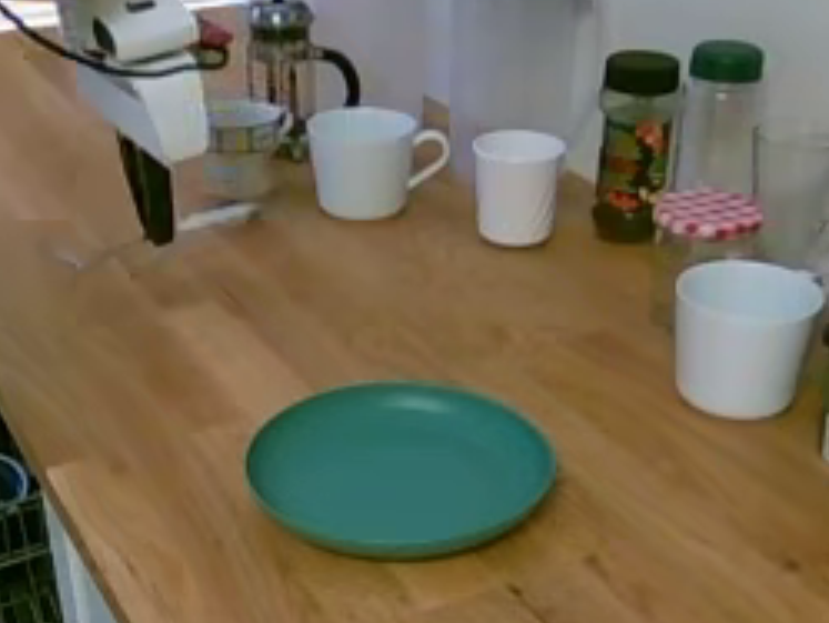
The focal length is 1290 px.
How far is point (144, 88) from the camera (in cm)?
92.9
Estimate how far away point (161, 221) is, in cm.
107.8
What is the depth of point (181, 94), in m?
0.943
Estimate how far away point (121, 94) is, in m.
0.990
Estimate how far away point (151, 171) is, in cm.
104.2
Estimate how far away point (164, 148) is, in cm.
95.3
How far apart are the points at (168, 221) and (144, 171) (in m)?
0.054
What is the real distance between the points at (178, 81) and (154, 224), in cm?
16.3
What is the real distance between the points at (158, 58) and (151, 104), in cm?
3.5
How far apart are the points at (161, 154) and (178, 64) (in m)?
0.065
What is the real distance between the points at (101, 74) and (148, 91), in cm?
11.1
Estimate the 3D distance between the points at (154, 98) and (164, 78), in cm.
1.6
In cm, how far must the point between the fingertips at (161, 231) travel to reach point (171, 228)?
1.2
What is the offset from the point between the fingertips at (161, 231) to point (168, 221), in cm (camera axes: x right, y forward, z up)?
0.8, -1.4, 0.6
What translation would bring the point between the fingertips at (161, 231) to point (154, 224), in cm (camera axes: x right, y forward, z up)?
-0.2, -1.9, 0.2
